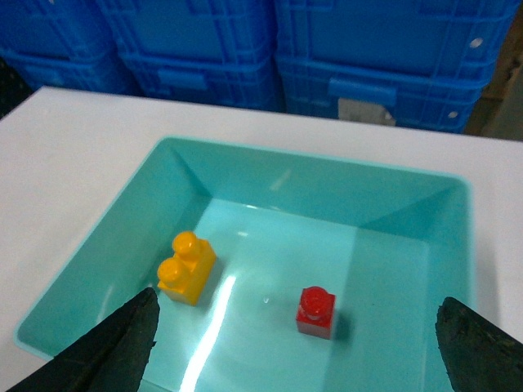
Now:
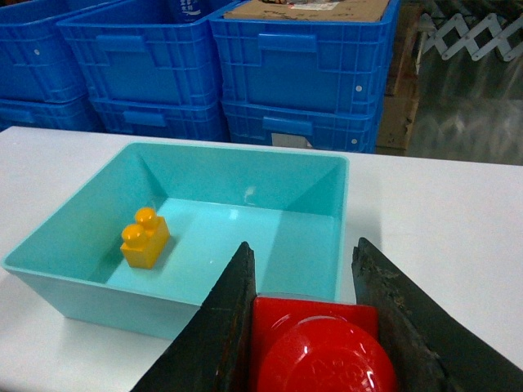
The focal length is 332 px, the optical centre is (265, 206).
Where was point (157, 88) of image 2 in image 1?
[195, 42]
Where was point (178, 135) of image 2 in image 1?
[223, 99]
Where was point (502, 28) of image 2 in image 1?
out of view
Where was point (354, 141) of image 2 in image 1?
[452, 115]
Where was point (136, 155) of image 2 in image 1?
[172, 152]
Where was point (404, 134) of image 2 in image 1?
[505, 81]
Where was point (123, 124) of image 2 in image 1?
[159, 85]
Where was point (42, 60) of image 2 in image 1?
[60, 9]
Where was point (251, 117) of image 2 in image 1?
[313, 78]
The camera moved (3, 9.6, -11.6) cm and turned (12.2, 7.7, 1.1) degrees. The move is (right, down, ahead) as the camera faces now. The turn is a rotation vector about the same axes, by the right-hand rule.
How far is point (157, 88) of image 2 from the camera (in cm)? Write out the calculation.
Match in image 1: (195, 42)
Lens distortion: small
With the camera's turn undone = (195, 42) rotated by (-12.2, -7.7, -1.1) degrees = (152, 120)
Disparity in y = 120 - 88 = 32 px
Pixels from centre = 120 - 206 = -86 px
Depth = (focal length * move down - pixels from centre * move ahead) / disparity = (332 * 9.6 - (-86) * (-11.6)) / 32 = (3187.2 - 997.6) / 32 = 2189.6 / 32 = 68.4 cm
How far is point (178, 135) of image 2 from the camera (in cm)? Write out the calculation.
Match in image 1: (223, 99)
Lens distortion: small
With the camera's turn undone = (223, 99) rotated by (-12.2, -7.7, -1.1) degrees = (178, 173)
Disparity in y = 173 - 135 = 38 px
Pixels from centre = 173 - 206 = -33 px
Depth = (focal length * move down - pixels from centre * move ahead) / disparity = (332 * 9.6 - (-33) * (-11.6)) / 38 = (3187.2 - 382.8) / 38 = 2804.4 / 38 = 73.8 cm
